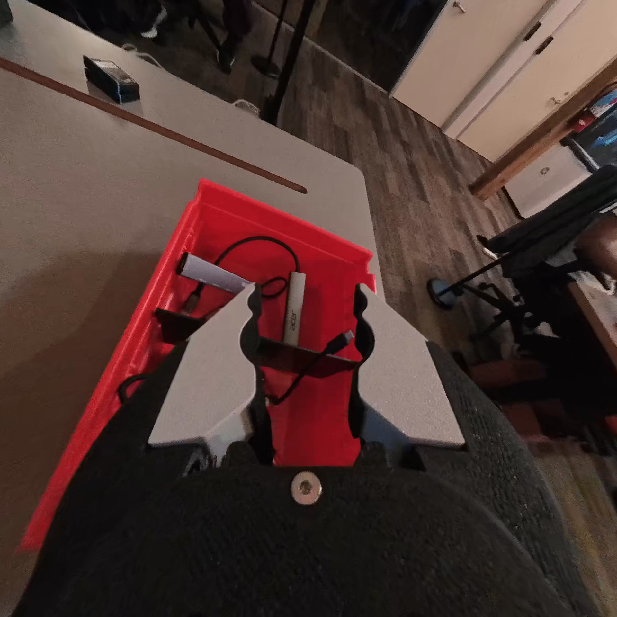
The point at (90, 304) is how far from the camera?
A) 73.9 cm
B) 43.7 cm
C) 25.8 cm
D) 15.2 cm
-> C
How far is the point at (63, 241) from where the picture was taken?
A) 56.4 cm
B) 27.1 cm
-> B
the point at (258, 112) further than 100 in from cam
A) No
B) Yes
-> A
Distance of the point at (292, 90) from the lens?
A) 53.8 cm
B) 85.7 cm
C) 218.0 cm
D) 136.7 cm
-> C
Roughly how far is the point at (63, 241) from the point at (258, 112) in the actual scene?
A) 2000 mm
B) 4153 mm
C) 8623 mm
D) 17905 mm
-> A
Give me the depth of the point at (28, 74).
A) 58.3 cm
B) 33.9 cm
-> B
